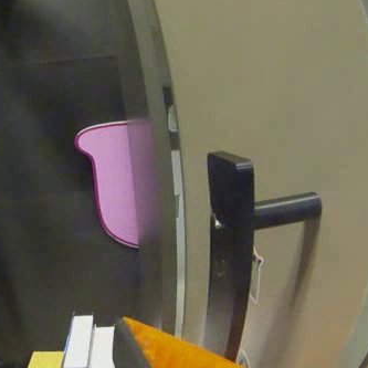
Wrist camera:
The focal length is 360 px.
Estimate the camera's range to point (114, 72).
around 24.7 inches
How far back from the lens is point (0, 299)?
around 26.0 inches
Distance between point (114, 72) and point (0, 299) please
around 23.5 inches
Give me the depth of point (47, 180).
around 25.9 inches
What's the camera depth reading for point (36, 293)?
around 27.8 inches
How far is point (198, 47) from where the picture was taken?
around 9.0 inches
